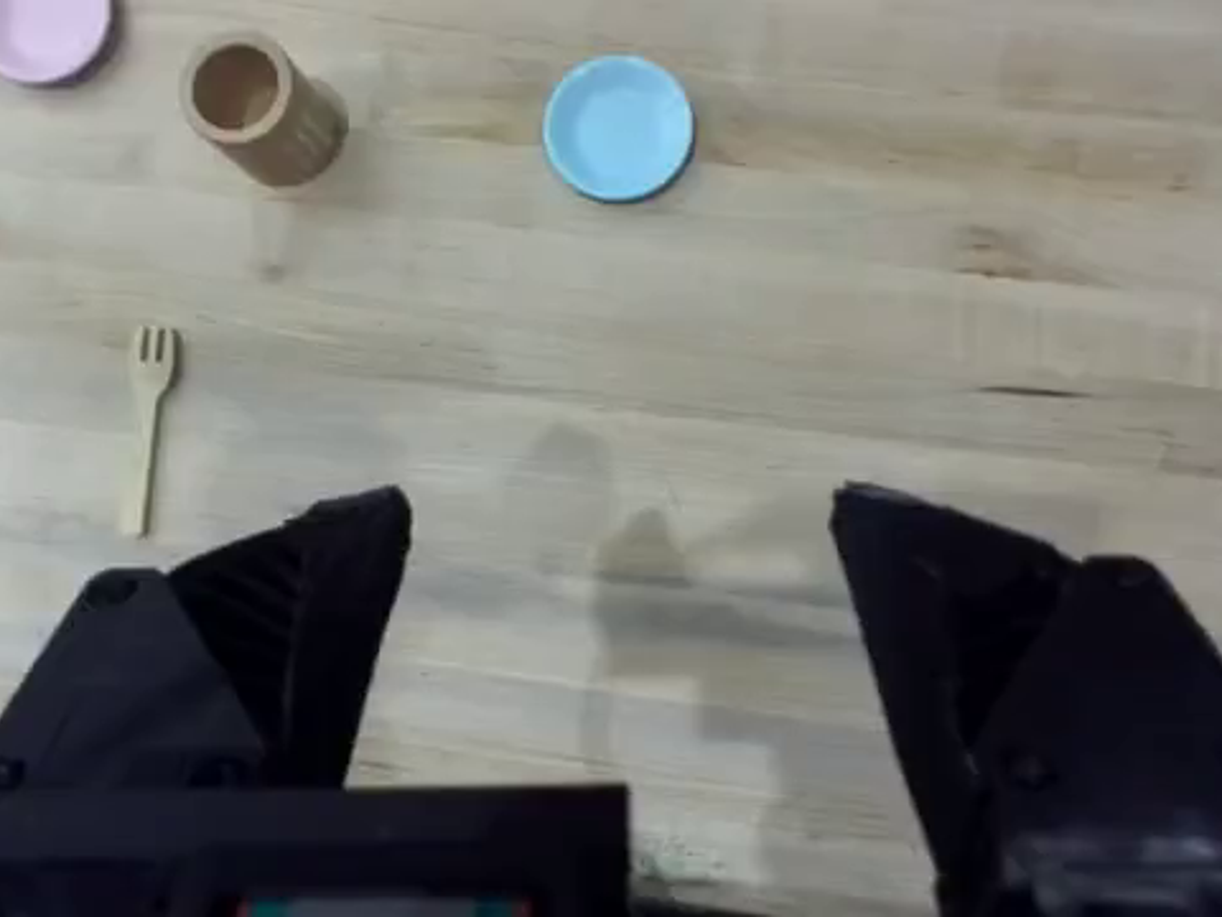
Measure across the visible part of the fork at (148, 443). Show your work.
True size: about 11.2 cm
Opposite edges: (144, 534), (154, 327)
Apparent size = sqrt((154 - 144)^2 + (534 - 327)^2) = 207 px
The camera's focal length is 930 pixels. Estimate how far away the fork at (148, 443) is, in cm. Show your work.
Depth = focal length * true size / apparent size = 930 * 11.2 / 207 = 50.3 cm
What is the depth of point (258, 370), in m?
0.504
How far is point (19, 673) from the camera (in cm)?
49.8
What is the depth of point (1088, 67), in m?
0.490
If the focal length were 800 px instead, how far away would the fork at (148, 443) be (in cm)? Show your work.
Depth = focal length * true size / apparent size = 800 * 11.2 / 207 = 43.3 cm
